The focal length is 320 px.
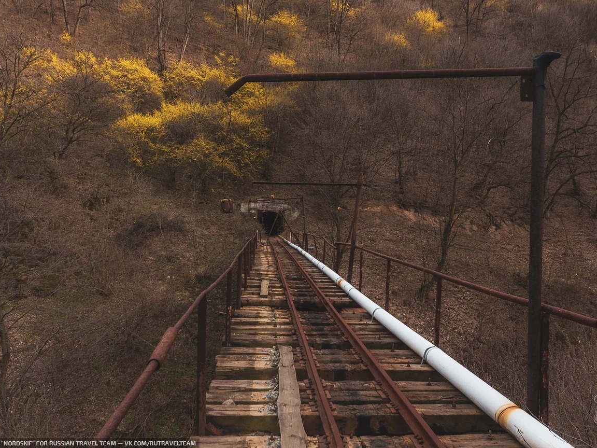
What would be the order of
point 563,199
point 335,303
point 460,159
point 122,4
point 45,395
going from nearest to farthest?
1. point 335,303
2. point 45,395
3. point 460,159
4. point 563,199
5. point 122,4

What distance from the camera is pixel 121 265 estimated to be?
19143 mm

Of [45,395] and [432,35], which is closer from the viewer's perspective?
[45,395]

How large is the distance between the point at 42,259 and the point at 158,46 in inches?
1229

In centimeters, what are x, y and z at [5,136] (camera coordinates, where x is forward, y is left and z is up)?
(1944, 1722, 517)

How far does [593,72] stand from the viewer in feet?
79.3

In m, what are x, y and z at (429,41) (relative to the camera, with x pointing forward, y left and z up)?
(45.30, -18.48, 25.65)

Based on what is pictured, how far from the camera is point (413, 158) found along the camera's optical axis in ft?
98.3

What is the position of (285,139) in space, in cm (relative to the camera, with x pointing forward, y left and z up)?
(3506, 141, 913)

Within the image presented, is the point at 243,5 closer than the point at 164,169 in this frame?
No

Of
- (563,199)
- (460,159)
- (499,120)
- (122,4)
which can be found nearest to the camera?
(460,159)

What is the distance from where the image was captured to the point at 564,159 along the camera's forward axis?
2530cm

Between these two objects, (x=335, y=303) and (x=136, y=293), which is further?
(x=136, y=293)

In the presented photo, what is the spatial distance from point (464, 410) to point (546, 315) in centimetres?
125

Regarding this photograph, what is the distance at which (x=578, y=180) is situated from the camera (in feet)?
92.8

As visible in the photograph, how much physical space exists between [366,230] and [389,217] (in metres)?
2.72

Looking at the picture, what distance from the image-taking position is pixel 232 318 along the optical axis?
614cm

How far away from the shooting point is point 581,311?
15.7m

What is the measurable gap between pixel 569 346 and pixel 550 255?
13.0 meters

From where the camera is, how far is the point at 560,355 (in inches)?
436

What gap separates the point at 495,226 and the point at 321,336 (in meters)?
24.1

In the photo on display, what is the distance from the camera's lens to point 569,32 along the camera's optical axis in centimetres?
2689

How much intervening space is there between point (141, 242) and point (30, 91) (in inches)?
456
